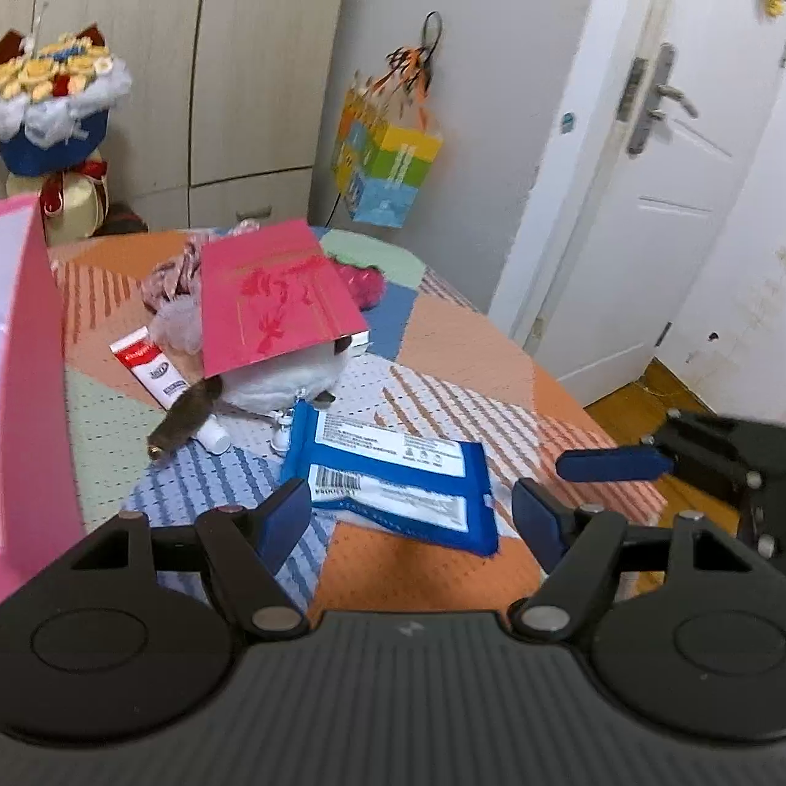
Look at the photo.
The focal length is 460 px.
Q1. In a selfie-style mirrored version of this photo, is the toothpaste tube located at (148,369) on the left side?
A1. no

Q2. A robot ignoring depth compares the image sizes of the blue packet located at (397,479) and the magenta fluffy ball located at (363,283). Would it underestimate or overestimate the true size of the magenta fluffy ball located at (363,283) relative to the blue packet located at (397,479)?
A2. underestimate

Q3. If I tell you to grab whichever is farther right in the image, which do you take, the toothpaste tube located at (148,369) or the magenta fluffy ball located at (363,283)?
A3. the magenta fluffy ball

Q4. Is the white door located at (649,185) lost if only the right half of the frame is kept?
A4. no

